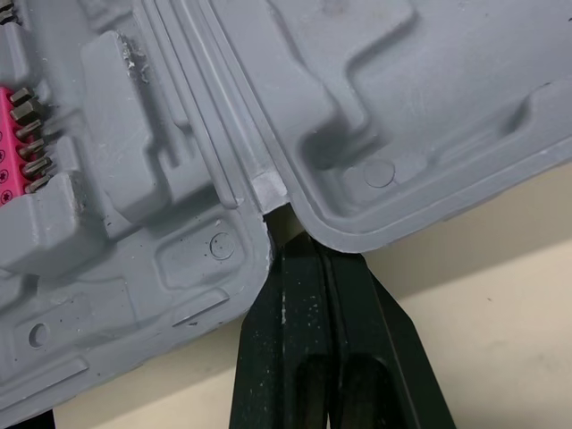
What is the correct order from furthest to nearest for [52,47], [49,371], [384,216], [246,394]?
1. [52,47]
2. [49,371]
3. [384,216]
4. [246,394]

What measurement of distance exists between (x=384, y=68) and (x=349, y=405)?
0.267ft

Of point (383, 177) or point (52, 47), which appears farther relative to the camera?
point (52, 47)

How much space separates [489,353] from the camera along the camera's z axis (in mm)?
88

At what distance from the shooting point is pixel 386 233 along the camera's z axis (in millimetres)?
74

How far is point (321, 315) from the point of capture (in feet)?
0.208

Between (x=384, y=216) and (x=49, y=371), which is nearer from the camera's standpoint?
(x=384, y=216)

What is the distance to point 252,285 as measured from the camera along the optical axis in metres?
0.081

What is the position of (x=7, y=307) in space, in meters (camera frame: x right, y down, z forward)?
(-0.096, 0.031, 0.118)

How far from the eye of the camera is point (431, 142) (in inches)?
3.50

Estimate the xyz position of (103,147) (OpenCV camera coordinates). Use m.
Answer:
(-0.057, -0.021, 0.107)

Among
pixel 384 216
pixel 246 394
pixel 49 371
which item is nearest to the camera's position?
pixel 246 394

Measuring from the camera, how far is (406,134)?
0.300 ft

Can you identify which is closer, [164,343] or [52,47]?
[164,343]

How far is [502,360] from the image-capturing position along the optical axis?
87 mm

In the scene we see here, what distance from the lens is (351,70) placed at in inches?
3.70

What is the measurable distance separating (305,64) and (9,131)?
0.105m

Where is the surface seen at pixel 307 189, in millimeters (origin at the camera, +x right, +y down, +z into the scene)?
(4, -6, 82)

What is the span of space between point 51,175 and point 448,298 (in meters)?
0.131

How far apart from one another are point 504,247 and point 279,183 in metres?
0.062

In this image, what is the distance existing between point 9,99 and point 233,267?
0.356ft

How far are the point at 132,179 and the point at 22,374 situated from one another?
0.236 ft

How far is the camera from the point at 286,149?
0.281ft
